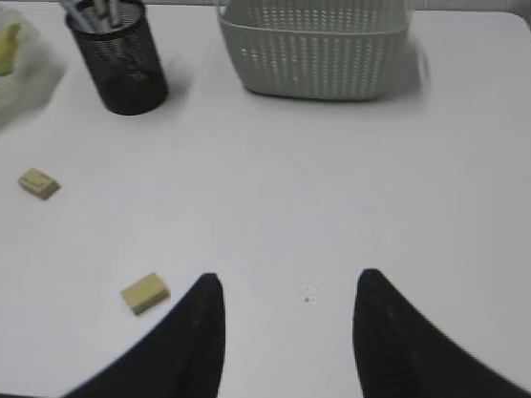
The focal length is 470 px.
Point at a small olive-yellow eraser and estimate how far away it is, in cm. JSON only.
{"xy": [150, 290], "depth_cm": 35.8}
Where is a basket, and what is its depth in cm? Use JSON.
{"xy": [328, 50], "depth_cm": 45.4}
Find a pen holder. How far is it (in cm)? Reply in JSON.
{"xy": [122, 59], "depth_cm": 45.8}
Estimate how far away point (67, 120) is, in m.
0.49
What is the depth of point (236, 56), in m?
0.48
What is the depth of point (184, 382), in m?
0.08
